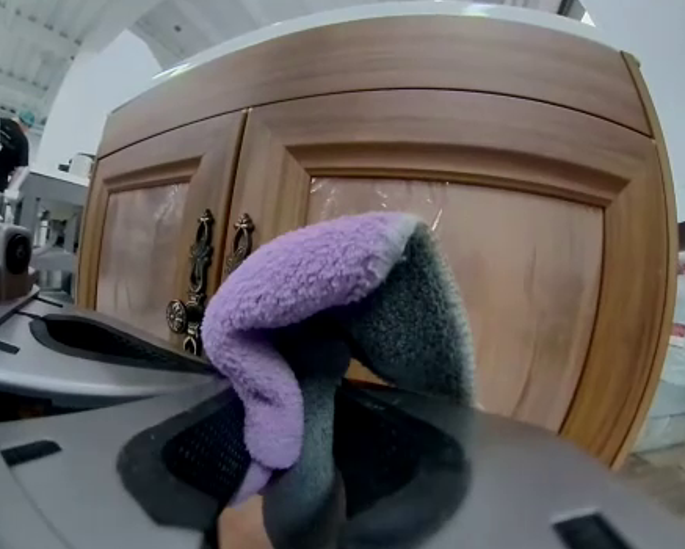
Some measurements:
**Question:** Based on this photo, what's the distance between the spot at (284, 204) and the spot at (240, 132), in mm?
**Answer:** 68

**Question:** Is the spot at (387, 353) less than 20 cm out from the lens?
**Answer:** yes

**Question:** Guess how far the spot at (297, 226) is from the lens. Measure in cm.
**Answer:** 13.1

